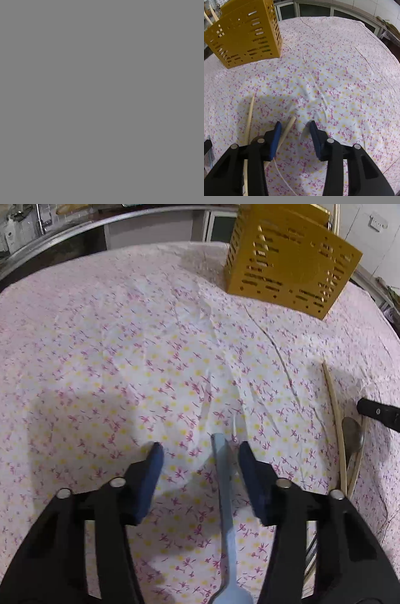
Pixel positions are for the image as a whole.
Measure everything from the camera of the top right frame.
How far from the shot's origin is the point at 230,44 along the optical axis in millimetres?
118

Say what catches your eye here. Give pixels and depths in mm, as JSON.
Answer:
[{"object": "chopstick", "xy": [286, 131], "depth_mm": 120}]

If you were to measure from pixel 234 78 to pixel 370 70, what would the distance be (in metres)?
0.295

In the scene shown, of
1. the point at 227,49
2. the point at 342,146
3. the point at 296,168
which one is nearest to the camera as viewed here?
the point at 342,146

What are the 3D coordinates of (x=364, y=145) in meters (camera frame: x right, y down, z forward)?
(0.098, 0.073, 0.105)

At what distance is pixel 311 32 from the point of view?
0.209 metres

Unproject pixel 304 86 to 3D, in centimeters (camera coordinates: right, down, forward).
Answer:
(0.4, -1.8, 14.5)

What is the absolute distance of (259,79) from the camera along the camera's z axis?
154 mm

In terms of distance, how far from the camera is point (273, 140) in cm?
7.7

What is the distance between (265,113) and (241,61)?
14.1 centimetres

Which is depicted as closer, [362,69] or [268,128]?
[268,128]

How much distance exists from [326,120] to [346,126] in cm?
3.2

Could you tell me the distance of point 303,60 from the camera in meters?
0.167

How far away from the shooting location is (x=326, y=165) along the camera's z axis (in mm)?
100

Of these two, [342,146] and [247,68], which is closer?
[342,146]

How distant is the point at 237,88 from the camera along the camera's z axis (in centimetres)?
14.9

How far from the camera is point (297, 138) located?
0.382 feet

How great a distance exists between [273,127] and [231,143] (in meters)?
0.087
